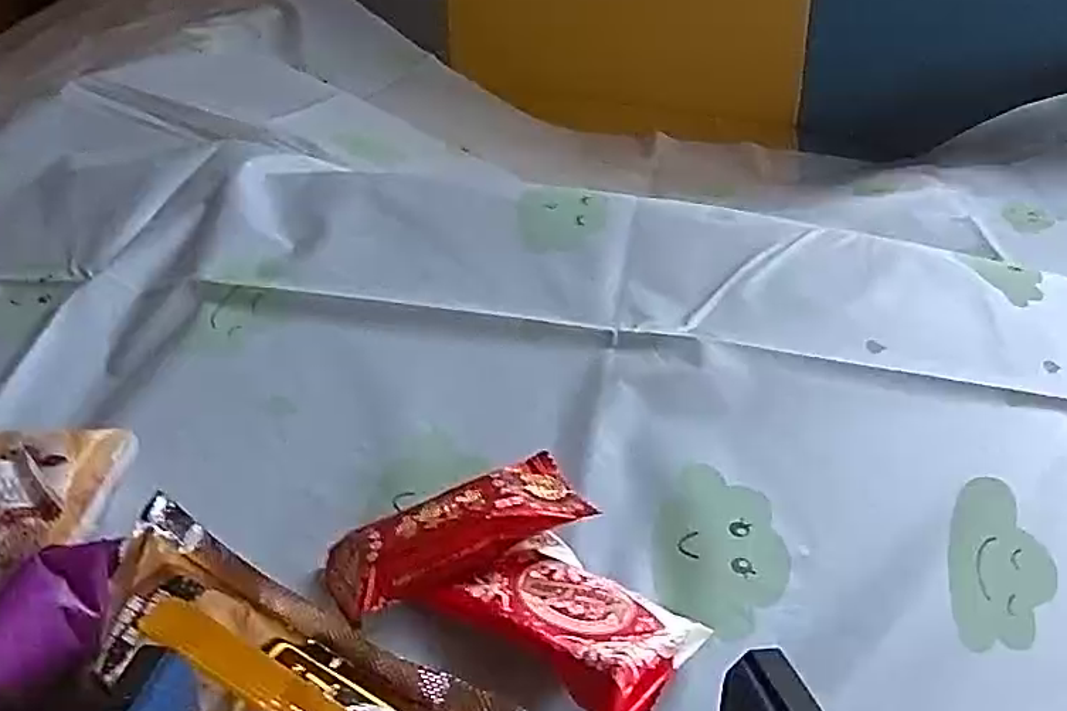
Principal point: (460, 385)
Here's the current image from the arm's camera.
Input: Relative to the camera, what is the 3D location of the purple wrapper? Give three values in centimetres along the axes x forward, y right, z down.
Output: (20.9, -11.3, 5.6)
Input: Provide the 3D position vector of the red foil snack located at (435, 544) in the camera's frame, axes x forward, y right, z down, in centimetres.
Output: (24.8, -0.6, 3.4)
